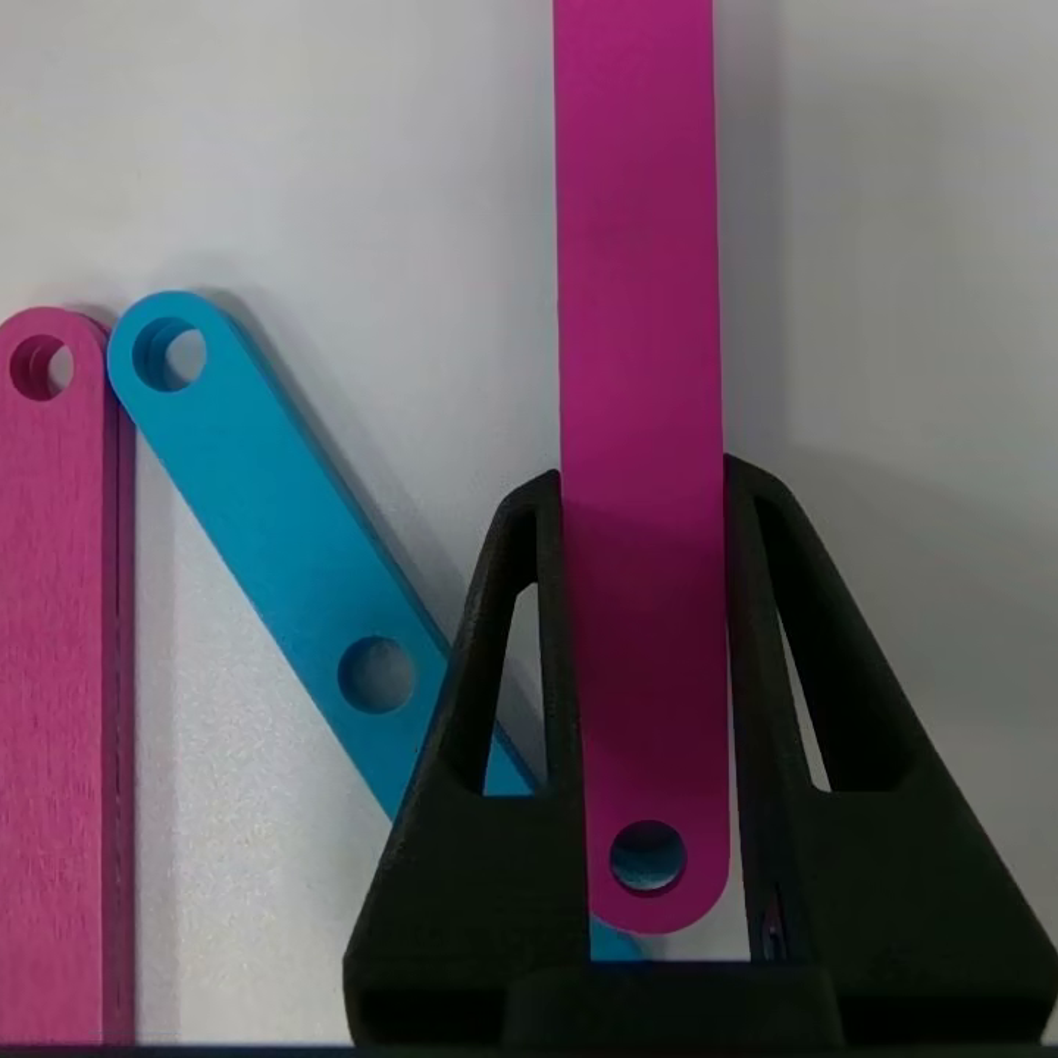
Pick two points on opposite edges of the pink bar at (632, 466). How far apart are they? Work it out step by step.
Physical size: about 1.9 cm
Opposite edges: (561, 468), (721, 464)
Size in the image = sqrt((721 - 561)^2 + (468 - 464)^2) = 160 px
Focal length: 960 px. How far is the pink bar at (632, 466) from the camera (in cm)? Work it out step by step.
Depth = focal length * physical size / size in the image = 960 * 1.9 / 160 = 11.4 cm
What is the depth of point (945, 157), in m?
0.124
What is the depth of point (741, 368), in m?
0.126
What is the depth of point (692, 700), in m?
0.117
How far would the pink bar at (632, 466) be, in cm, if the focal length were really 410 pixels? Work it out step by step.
Depth = focal length * physical size / size in the image = 410 * 1.9 / 160 = 4.9 cm
